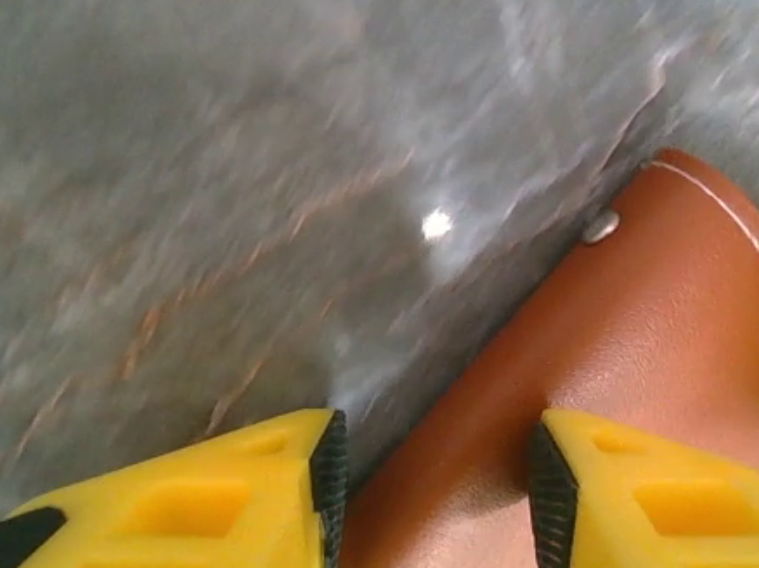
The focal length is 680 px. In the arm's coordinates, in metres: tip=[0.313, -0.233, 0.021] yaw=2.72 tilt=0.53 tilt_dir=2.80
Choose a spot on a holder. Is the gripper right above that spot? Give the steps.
Holder: pixel (645, 324)
Where the gripper would land: (436, 439)
Error right in the picture ≈ 0.031 m
Error up in the picture ≈ 0.012 m
Picture right, in the arm's axes = (cos(yaw), sin(yaw)) = (cos(2.72), sin(2.72)) = (-0.912, 0.409)
Picture up, in the arm's axes = (-sin(yaw), cos(yaw)) = (-0.409, -0.912)
Move = error right · picture right + error up · picture up = 0.031 · (-0.912, 0.409) + 0.012 · (-0.409, -0.912) = (-0.033, 0.002) m
Goal = tip + move = (0.313, -0.233) + (-0.033, 0.002) = (0.280, -0.231) m
Distance to move = √((-0.033)² + 0.002²) = 0.033 m
Lined up (within 0.02 m)? 0.033 ≥ 0.02, so no
